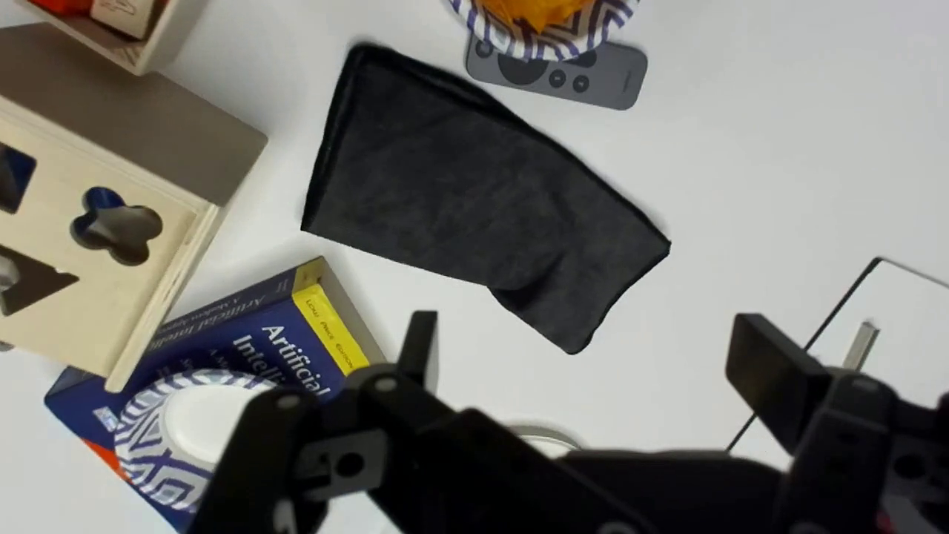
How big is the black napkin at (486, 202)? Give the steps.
True size: about 30.7 cm
Edge pixels: (326, 128), (643, 275)
Size in the image = sqrt((643 - 326)^2 + (275 - 128)^2) = 349 px
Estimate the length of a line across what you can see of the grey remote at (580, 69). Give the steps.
True size: about 13.8 cm
Edge pixels: (469, 48), (642, 81)
Size in the image = sqrt((642 - 469)^2 + (81 - 48)^2) = 176 px
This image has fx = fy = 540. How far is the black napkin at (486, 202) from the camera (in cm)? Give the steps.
Depth = focal length * true size / size in the image = 540 * 30.7 / 349 = 47.5 cm
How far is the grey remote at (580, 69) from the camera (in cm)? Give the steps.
Depth = focal length * true size / size in the image = 540 * 13.8 / 176 = 42.3 cm
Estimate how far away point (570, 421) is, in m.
0.593
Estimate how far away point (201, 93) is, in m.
0.384
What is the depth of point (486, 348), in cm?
52.8
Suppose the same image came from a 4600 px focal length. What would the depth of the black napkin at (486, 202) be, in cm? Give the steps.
Depth = focal length * true size / size in the image = 4600 * 30.7 / 349 = 404.6 cm
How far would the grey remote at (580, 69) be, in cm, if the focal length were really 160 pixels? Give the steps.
Depth = focal length * true size / size in the image = 160 * 13.8 / 176 = 12.5 cm
